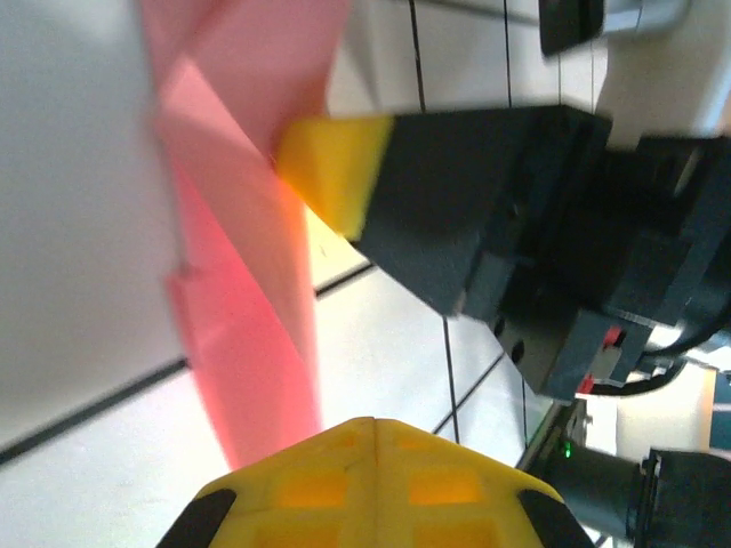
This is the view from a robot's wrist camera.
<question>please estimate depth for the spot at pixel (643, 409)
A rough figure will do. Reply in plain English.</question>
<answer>The distance from the camera to the spot at pixel (643, 409) is 0.64 metres.</answer>
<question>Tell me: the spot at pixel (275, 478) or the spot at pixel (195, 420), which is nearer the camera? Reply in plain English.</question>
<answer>Between the spot at pixel (275, 478) and the spot at pixel (195, 420), the one more in the foreground is the spot at pixel (275, 478).</answer>
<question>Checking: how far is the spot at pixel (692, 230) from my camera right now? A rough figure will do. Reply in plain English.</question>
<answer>Judging by eye, the spot at pixel (692, 230) is 0.09 metres from the camera.</answer>
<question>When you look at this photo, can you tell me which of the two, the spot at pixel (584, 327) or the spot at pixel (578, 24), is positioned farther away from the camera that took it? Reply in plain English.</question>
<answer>Between the spot at pixel (584, 327) and the spot at pixel (578, 24), the one lying at greater depth is the spot at pixel (578, 24).</answer>
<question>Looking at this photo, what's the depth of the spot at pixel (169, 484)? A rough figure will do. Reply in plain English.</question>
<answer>The camera sees the spot at pixel (169, 484) at a depth of 0.12 metres.</answer>
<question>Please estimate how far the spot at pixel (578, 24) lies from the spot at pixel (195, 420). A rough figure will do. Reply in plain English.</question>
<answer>The spot at pixel (195, 420) lies at a distance from the spot at pixel (578, 24) of about 0.16 metres.</answer>
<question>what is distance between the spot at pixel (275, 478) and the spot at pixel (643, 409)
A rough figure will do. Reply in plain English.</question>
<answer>As the crow flies, the spot at pixel (275, 478) to the spot at pixel (643, 409) is 0.73 metres.</answer>
